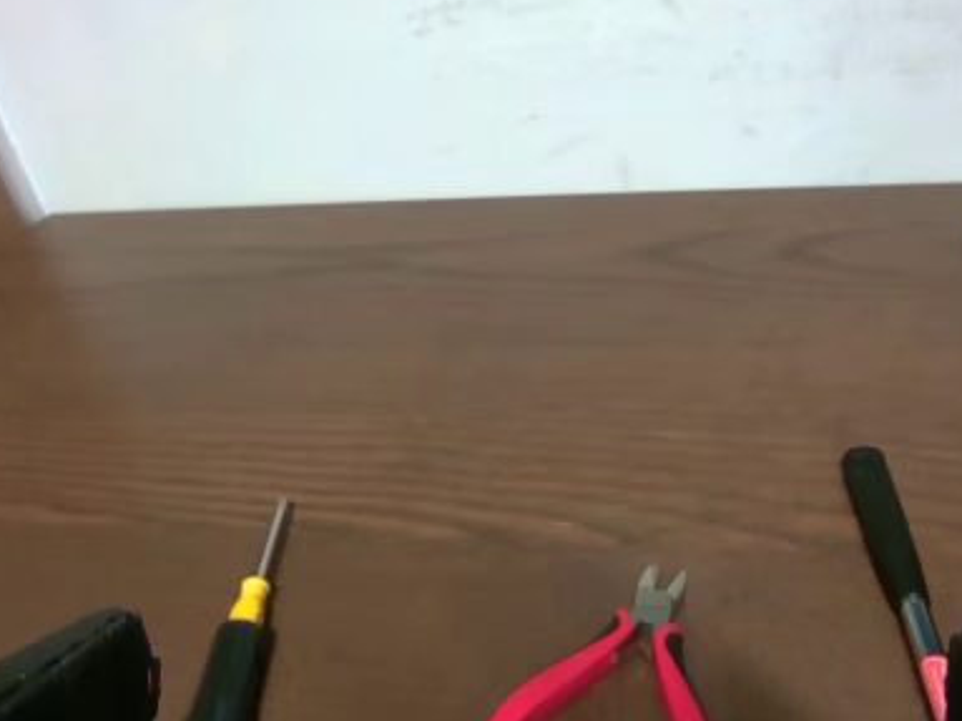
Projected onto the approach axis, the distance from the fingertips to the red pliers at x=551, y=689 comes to 12 cm.
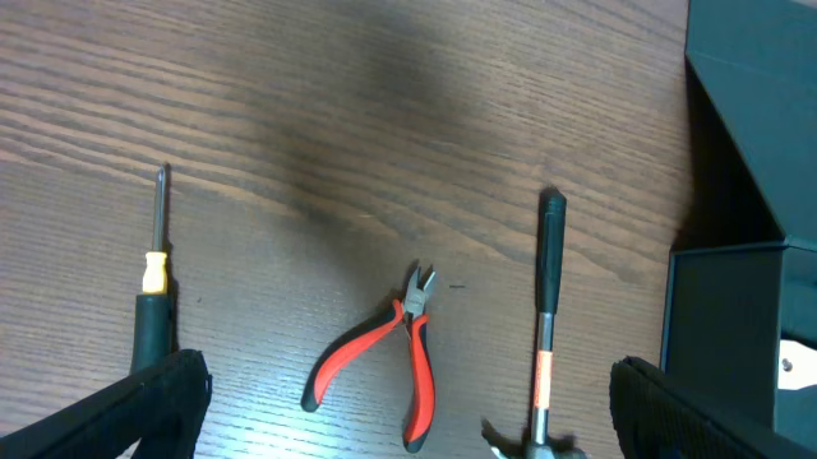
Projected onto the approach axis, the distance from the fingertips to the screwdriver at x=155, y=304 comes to 11 cm.
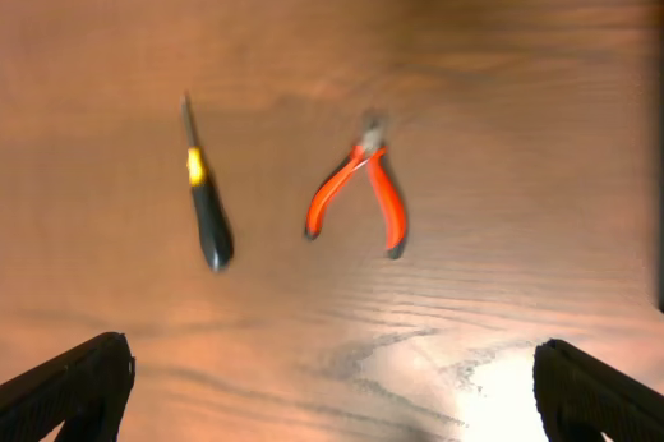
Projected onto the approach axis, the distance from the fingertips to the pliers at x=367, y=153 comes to 23 cm.
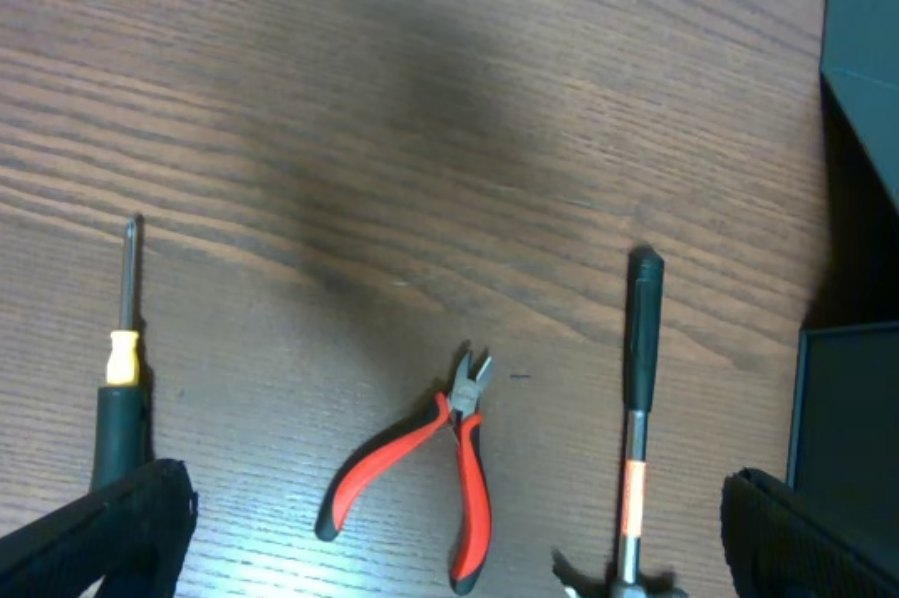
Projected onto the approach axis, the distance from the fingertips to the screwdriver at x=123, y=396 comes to 11 cm.
